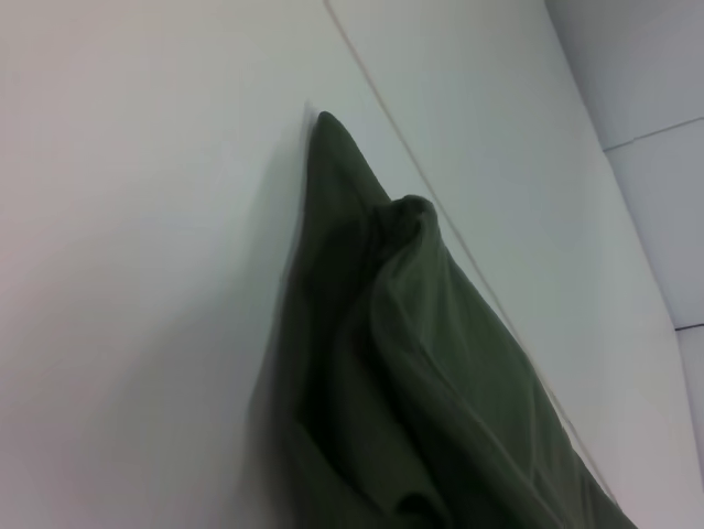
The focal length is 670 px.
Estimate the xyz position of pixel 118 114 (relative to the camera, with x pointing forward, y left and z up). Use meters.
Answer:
(0.173, 0.060, 0.039)

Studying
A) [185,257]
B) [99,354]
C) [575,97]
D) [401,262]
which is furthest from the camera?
[575,97]

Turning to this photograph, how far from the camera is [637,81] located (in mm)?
868

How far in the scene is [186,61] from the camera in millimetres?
203

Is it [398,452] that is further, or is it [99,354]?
[398,452]

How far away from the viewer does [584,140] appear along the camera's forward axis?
2.653 ft

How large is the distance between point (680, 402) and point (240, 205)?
0.929 meters

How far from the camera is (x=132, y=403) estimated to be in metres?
0.154

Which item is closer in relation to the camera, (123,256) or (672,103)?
(123,256)

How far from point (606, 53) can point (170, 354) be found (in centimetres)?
82.6

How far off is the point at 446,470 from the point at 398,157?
164 mm

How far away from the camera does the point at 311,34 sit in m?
0.278

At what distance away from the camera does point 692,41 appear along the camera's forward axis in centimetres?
82.0

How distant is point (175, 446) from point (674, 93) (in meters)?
0.879

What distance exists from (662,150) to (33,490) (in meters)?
0.951

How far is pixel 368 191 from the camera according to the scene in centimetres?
26.9

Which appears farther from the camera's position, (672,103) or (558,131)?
(672,103)

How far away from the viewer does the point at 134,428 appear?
0.153 meters

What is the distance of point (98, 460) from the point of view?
143 millimetres

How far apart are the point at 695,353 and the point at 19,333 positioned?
115.0 cm

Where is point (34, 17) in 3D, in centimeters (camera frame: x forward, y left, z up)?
(15.8, 7.4, 5.8)

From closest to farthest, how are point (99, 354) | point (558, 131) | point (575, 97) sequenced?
1. point (99, 354)
2. point (558, 131)
3. point (575, 97)

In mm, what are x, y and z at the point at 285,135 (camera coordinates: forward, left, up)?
(241, 24, 46)
